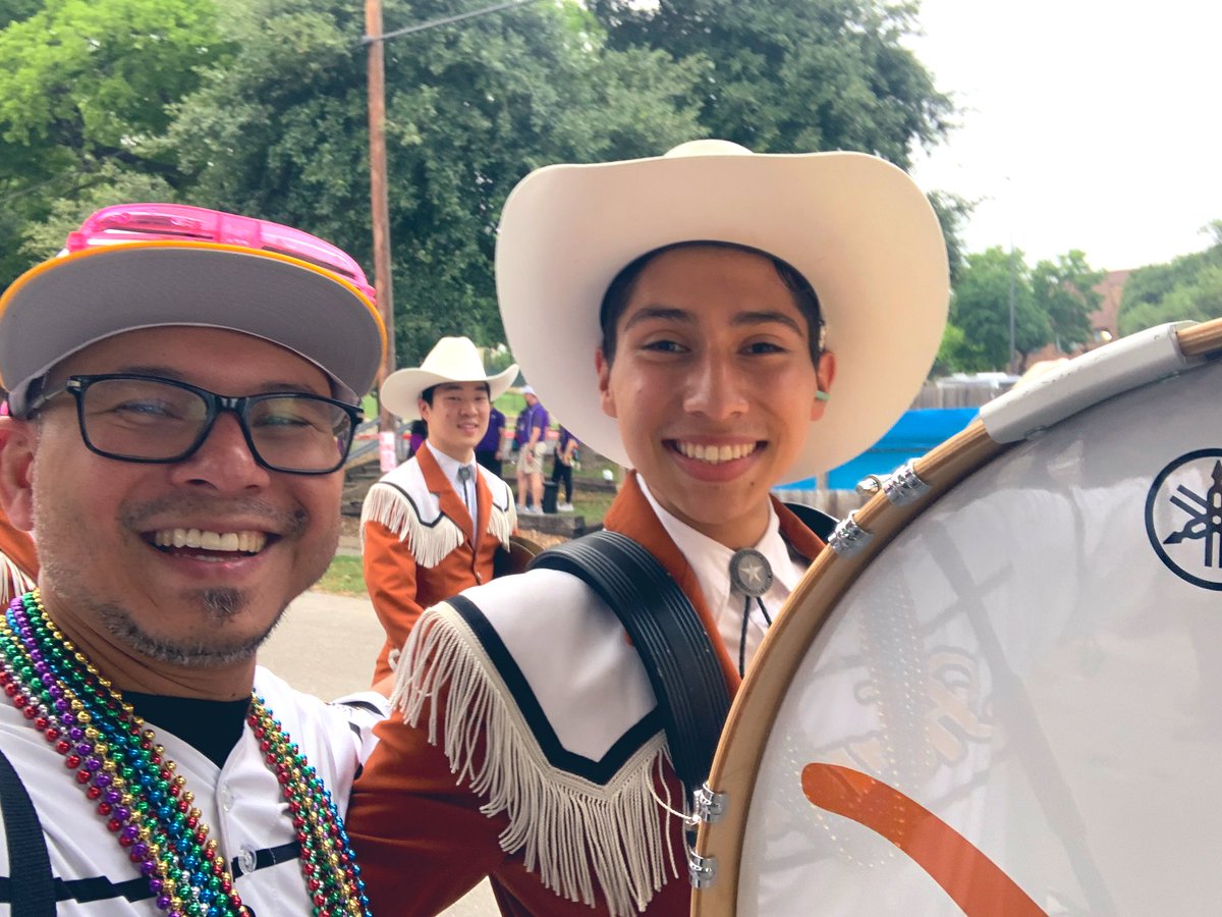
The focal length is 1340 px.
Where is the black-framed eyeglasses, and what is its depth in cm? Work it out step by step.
Position in the image: (195, 415)
Edges: (31, 405), (350, 436)
Apparent size = sqrt((350 - 31)**2 + (436 - 405)**2) = 321 px
Real size ~ 15.0 cm
Depth = focal length * real size / apparent size = 1340 * 15.0 / 321 = 62.6 cm
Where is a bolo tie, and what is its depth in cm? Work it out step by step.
Position in the image: (751, 588)
Edges: (744, 673), (752, 548)
Apparent size = sqrt((752 - 744)**2 + (673 - 548)**2) = 125 px
Real size ~ 7.4 cm
Depth = focal length * real size / apparent size = 1340 * 7.4 / 125 = 79.3 cm
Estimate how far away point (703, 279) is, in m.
0.788
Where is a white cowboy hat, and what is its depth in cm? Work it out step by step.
Position in the image: (753, 210)
Edges: (496, 255), (947, 287)
Apparent size = sqrt((947 - 496)**2 + (287 - 255)**2) = 452 px
Real size ~ 28.4 cm
Depth = focal length * real size / apparent size = 1340 * 28.4 / 452 = 84.2 cm
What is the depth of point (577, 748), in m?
0.715
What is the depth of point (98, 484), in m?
0.612
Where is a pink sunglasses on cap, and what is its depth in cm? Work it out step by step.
Position in the image: (213, 231)
Edges: (88, 219), (359, 265)
Apparent size = sqrt((359 - 88)**2 + (265 - 219)**2) = 275 px
Real size ~ 13.2 cm
Depth = focal length * real size / apparent size = 1340 * 13.2 / 275 = 64.3 cm
